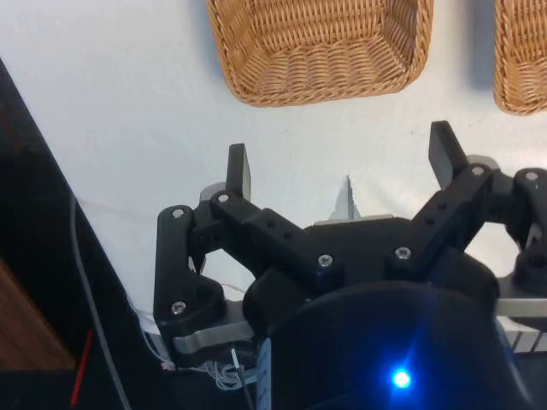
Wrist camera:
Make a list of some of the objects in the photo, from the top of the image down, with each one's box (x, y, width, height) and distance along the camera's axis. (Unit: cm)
brown wicker basket: [208, 0, 225, 106]; 54.9 cm
brown wicker basket: [494, 0, 53, 114]; 55.5 cm

